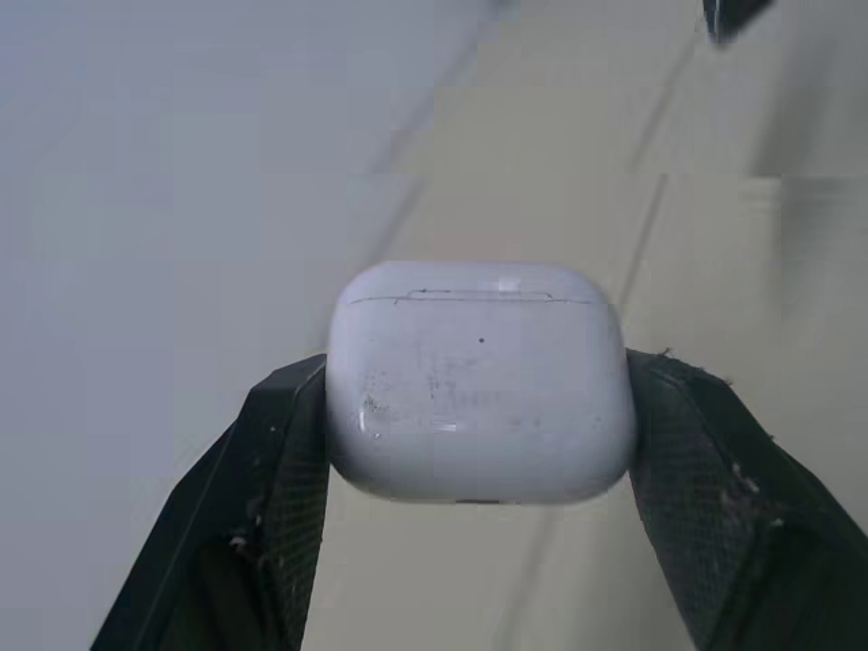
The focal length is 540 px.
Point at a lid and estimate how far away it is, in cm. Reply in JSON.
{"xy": [476, 280], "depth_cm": 9.2}
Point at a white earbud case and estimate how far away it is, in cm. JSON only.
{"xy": [479, 380], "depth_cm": 8.0}
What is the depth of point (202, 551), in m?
0.056
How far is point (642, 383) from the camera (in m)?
0.083
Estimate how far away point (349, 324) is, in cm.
8.6
